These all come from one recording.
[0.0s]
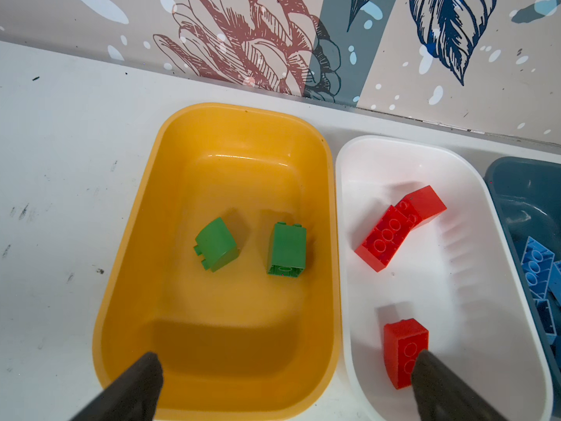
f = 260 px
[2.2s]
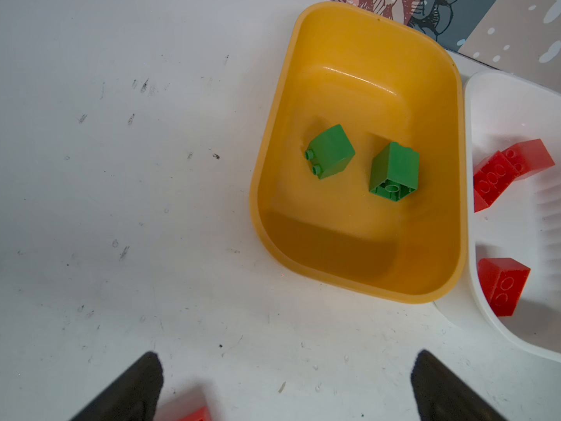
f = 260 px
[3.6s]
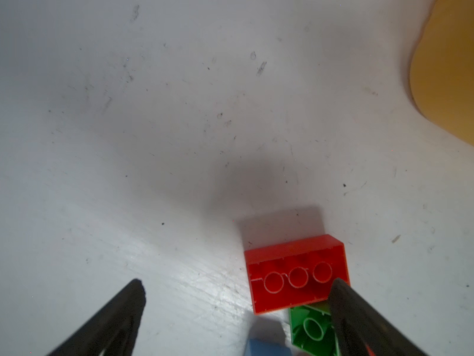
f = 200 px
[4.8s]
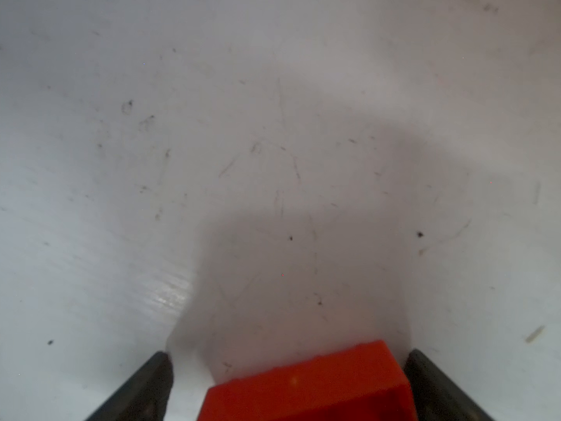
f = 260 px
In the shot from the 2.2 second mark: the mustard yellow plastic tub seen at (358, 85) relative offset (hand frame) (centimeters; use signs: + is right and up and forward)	+8.8, +7.5, +26.8
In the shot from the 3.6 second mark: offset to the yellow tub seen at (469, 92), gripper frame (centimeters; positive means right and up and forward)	+13.3, +7.5, +5.6
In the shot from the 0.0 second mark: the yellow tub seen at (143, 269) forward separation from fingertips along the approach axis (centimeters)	11.4
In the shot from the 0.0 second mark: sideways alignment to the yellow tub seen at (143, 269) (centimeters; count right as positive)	-11.4
